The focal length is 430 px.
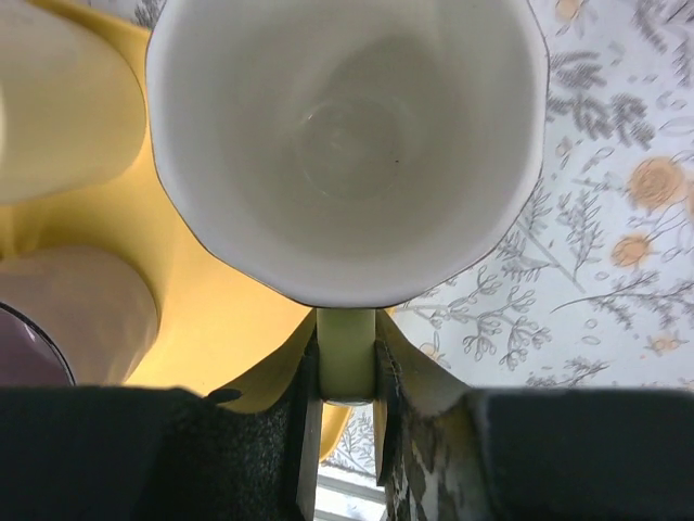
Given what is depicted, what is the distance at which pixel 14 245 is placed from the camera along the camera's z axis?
0.777ft

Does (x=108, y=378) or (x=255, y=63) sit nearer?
(x=255, y=63)

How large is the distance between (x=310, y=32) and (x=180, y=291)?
7.03 inches

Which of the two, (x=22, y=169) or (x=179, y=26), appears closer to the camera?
(x=179, y=26)

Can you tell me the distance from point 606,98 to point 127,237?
0.27m

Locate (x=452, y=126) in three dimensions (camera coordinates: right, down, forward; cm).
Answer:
(2.7, -3.6, 11.1)

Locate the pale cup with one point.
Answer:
(347, 141)

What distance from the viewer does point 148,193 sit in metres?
0.23

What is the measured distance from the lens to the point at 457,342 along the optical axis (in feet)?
0.85

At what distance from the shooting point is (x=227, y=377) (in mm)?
262

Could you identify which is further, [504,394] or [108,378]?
[108,378]

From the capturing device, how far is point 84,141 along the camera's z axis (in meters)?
0.17

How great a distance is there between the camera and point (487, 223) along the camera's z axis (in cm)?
9.7

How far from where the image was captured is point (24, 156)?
14.2cm

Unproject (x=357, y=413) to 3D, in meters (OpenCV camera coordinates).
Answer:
(0.004, 0.095, 0.274)

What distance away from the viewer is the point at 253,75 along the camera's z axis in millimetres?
108

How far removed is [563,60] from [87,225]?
0.877ft

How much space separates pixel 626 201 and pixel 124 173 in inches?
10.83
